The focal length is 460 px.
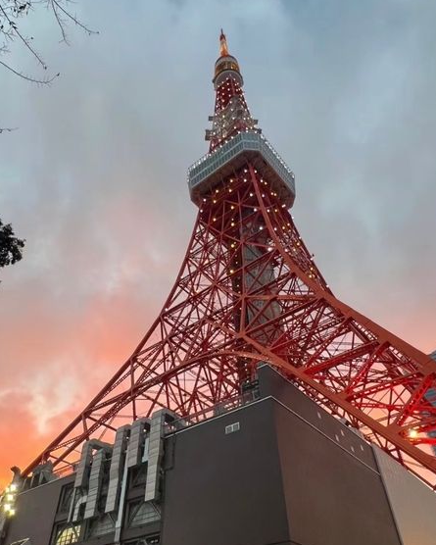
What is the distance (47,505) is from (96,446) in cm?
453

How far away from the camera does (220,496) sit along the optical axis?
1713cm

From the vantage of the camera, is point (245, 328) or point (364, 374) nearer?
point (364, 374)

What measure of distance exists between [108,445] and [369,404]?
14027 mm

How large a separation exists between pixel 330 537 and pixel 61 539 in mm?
14333

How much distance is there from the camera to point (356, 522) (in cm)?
1877

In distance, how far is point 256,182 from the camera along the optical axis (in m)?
33.6

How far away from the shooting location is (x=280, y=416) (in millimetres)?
18103

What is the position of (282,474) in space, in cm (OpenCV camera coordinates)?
(231, 723, 1606)

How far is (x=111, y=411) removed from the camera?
88.1 ft

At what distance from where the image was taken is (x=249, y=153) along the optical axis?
115ft

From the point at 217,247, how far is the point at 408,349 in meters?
18.8

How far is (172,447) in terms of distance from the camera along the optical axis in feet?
67.1

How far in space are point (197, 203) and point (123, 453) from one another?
70.6ft

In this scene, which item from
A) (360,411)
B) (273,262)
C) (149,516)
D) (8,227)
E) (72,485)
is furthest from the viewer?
(273,262)

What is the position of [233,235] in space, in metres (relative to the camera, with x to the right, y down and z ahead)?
(1.17, -2.75, 35.10)

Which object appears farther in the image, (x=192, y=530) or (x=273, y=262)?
(x=273, y=262)

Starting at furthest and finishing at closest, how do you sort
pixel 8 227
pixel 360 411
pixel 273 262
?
pixel 273 262 > pixel 360 411 > pixel 8 227

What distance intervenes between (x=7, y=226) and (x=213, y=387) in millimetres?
20910

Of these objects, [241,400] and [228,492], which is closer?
[228,492]

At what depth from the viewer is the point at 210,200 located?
36815 millimetres

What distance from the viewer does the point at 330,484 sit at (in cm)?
1856

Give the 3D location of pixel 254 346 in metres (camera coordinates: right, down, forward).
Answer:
(1.82, 3.75, 22.98)
